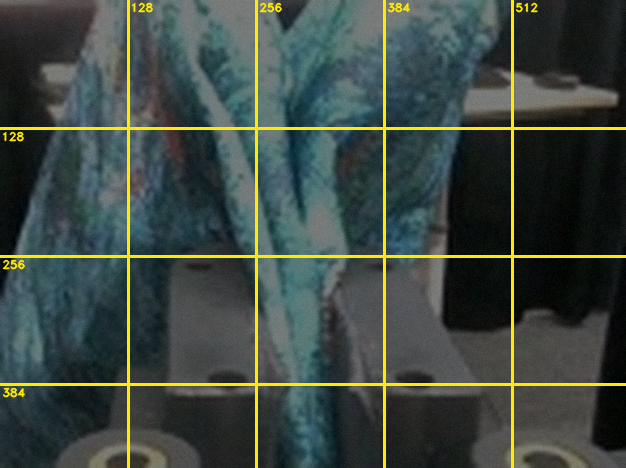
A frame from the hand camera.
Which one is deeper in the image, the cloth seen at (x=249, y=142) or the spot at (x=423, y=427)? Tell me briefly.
The cloth seen at (x=249, y=142), it's more distant.
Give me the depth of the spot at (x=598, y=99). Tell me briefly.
About 167.1 centimeters from the camera.
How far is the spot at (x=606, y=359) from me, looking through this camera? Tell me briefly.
Somewhere near 165.2 centimeters.
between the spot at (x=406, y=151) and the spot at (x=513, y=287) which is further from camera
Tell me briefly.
It would be the spot at (x=513, y=287).
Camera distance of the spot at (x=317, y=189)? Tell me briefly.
That's 10.1 centimeters.
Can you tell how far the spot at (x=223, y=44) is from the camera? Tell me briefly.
About 10.3 centimeters.
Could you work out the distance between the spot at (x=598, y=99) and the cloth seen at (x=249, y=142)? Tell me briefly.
Best guess: 166.0 centimeters.
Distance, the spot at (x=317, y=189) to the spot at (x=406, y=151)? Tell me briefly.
Roughly 1.5 centimeters in a straight line.
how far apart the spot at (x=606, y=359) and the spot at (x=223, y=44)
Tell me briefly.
roughly 164.7 centimeters
